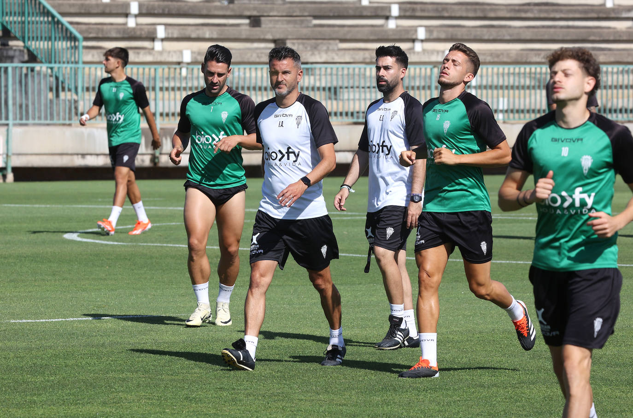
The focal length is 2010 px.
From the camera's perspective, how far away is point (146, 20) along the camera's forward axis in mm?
62875

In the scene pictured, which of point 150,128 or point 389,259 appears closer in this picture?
point 389,259

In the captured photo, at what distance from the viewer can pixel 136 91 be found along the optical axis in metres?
28.3

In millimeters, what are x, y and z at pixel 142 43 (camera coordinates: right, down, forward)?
(-5313, -5039, 61344)

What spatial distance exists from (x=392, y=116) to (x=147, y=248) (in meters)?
11.0

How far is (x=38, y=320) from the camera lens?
16484 millimetres

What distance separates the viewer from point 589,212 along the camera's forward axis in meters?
9.43

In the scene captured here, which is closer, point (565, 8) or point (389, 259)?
point (389, 259)

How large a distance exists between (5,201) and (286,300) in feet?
69.8

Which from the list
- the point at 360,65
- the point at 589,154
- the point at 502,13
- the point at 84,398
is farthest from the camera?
the point at 502,13

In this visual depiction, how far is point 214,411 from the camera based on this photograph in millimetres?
11031

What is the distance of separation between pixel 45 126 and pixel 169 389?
39.6 metres

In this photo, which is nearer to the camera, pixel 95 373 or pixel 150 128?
pixel 95 373

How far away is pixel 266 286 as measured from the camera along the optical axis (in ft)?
44.5

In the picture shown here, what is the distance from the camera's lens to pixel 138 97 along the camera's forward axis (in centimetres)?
2833

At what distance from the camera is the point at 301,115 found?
13.9m

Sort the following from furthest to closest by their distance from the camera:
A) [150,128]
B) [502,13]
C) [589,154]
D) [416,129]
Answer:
1. [502,13]
2. [150,128]
3. [416,129]
4. [589,154]

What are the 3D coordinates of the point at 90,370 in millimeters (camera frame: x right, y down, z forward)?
(-1452, 1041, 12961)

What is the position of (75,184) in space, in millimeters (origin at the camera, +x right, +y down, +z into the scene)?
(-5914, -600, 49469)

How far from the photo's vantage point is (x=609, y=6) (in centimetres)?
7262

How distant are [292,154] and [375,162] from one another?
1.83 m

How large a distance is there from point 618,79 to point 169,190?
58.9ft

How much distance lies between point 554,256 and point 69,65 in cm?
4269
